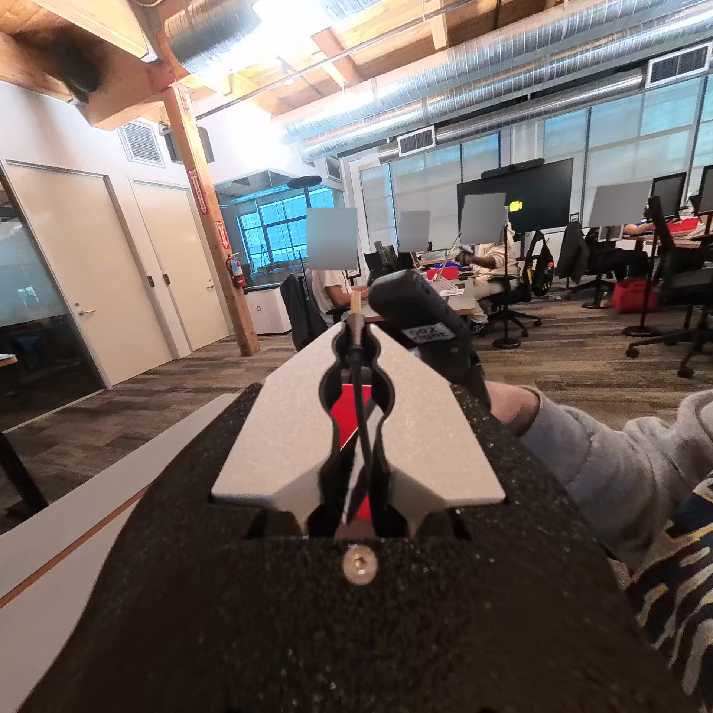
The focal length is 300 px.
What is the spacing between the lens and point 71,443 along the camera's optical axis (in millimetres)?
2369

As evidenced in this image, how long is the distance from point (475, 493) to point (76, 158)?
16.461 feet

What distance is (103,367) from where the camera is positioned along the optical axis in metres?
3.540

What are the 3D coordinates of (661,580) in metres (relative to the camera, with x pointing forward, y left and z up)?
(0.257, -0.262, -0.193)

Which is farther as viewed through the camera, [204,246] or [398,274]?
[204,246]

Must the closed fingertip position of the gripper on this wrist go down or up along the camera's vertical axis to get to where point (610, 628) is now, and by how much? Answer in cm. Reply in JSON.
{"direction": "down", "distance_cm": 5.7}

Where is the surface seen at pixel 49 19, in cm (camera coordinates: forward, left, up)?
(268.7, 275.7, 302.4)

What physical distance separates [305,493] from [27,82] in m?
5.005

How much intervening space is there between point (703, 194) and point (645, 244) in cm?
169.2

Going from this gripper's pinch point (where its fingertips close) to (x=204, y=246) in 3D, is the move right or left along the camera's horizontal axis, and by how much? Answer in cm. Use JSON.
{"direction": "left", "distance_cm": 249.6}

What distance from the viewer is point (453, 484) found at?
6.6 centimetres

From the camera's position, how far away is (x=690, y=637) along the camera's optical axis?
20.9 centimetres

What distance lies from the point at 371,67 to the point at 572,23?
2.404 meters

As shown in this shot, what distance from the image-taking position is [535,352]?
2593 millimetres

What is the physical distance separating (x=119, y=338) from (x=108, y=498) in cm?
406.0

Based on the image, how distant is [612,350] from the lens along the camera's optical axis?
238.5 cm

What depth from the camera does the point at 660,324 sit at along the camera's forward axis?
106.18 inches

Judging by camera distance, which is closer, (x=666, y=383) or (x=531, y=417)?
(x=531, y=417)

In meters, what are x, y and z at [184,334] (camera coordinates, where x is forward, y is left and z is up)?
(4.487, 2.587, 0.326)

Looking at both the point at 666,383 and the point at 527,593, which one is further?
the point at 666,383

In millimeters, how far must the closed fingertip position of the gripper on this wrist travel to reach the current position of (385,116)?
5650

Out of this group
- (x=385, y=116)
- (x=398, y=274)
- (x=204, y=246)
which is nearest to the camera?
(x=398, y=274)

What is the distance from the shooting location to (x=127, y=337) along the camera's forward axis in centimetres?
380.7

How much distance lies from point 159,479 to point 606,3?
5.152 metres

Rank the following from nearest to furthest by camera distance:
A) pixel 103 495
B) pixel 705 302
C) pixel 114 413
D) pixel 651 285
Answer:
1. pixel 103 495
2. pixel 705 302
3. pixel 651 285
4. pixel 114 413

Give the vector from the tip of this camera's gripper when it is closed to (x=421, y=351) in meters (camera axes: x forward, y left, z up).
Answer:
(0.124, -0.060, -0.011)

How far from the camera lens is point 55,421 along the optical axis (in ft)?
9.344
